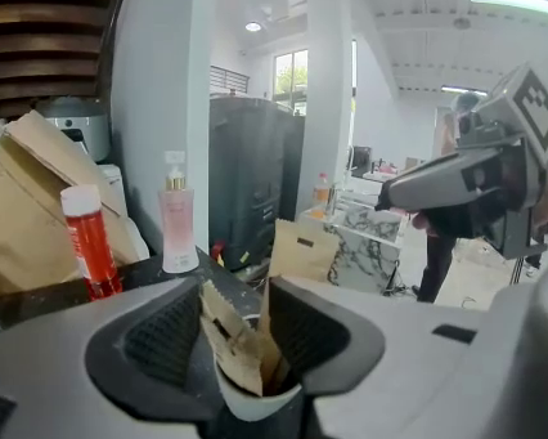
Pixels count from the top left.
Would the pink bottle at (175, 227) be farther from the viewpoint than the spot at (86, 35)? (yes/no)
No
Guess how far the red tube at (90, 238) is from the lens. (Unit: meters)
0.214 meters
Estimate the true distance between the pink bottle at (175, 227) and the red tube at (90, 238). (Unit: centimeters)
15.7 centimeters
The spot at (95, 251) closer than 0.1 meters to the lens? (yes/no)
No
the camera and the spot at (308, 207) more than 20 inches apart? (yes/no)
Yes
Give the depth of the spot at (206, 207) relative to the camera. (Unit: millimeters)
758 millimeters
